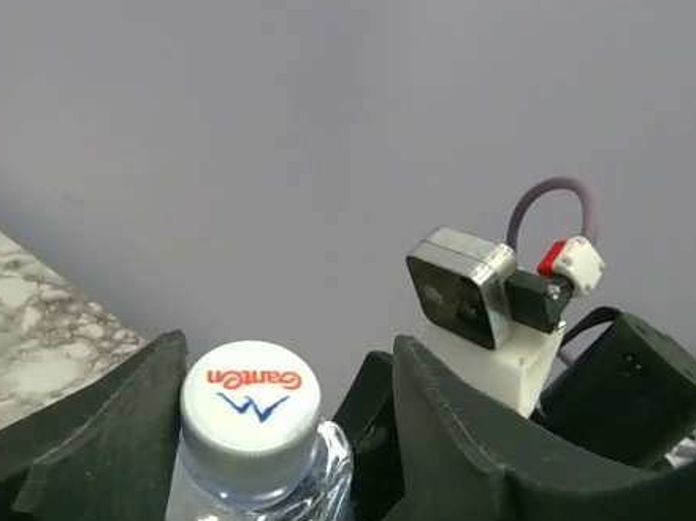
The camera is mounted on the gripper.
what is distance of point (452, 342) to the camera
Close to 27 cm.

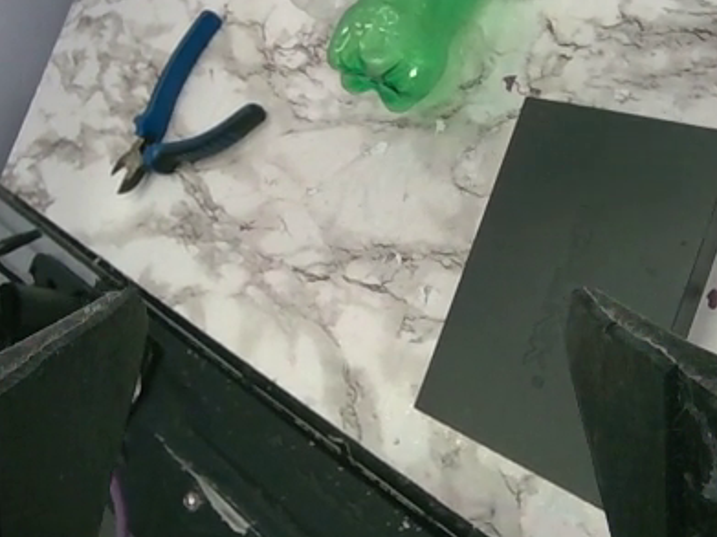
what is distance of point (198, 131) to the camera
Close to 53 cm.

